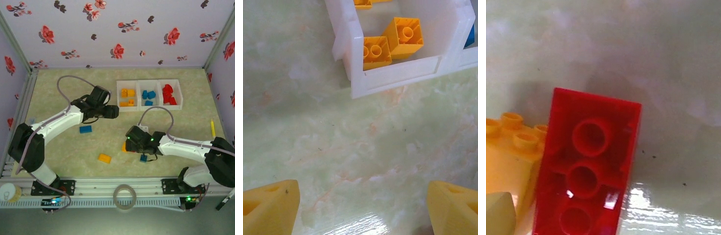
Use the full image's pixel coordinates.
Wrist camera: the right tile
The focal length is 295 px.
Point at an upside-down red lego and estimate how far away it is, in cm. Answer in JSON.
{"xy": [584, 178], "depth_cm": 10.7}
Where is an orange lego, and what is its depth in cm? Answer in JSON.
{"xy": [490, 163], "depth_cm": 10.2}
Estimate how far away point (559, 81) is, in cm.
12.9
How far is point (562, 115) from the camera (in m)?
0.108
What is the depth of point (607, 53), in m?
0.124
